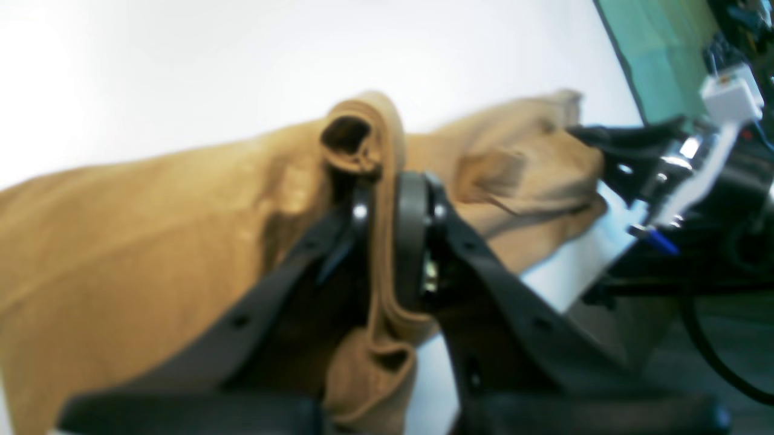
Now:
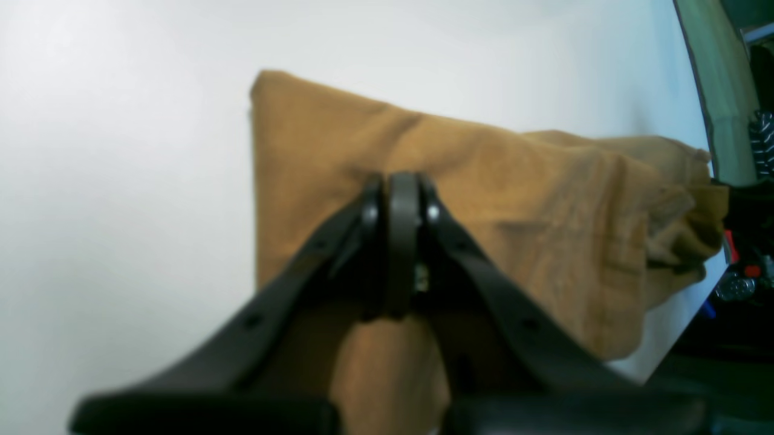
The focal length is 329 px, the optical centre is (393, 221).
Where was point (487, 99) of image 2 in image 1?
[289, 100]
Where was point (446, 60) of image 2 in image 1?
[228, 75]
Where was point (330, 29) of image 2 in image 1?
[77, 78]
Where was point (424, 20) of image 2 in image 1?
[193, 44]
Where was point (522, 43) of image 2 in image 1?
[333, 38]
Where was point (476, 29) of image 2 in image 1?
[266, 38]
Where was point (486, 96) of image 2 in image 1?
[287, 98]
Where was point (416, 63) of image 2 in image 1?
[188, 86]
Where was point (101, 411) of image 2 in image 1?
on the gripper
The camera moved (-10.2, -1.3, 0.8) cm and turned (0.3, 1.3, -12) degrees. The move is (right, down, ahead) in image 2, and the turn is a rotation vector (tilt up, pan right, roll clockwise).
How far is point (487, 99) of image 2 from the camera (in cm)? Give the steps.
In image 1: (289, 100)
Lens distortion: small
Corrected for the turn = (289, 100) rotated by (-0.3, -1.3, 12) degrees = (308, 81)
Disparity in x = 308 - 487 = -179 px
Pixels from centre = 308 - 393 = -85 px
Depth = (focal length · move right - pixels from centre · move ahead) / disparity = (329 · (-10.2) - (-85) · 0.8) / (-179) = (-3355.8 - (-68)) / (-179) = -3287.8 / (-179) = 18.4 cm
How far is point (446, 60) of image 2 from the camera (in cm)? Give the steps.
In image 1: (228, 75)
Lens distortion: small
Corrected for the turn = (228, 75) rotated by (-0.3, -1.3, 12) degrees = (253, 43)
Disparity in x = 253 - 446 = -193 px
Pixels from centre = 253 - 393 = -140 px
Depth = (focal length · move right - pixels from centre · move ahead) / disparity = (329 · (-10.2) - (-140) · 0.8) / (-193) = (-3355.8 - (-112)) / (-193) = -3243.8 / (-193) = 16.8 cm
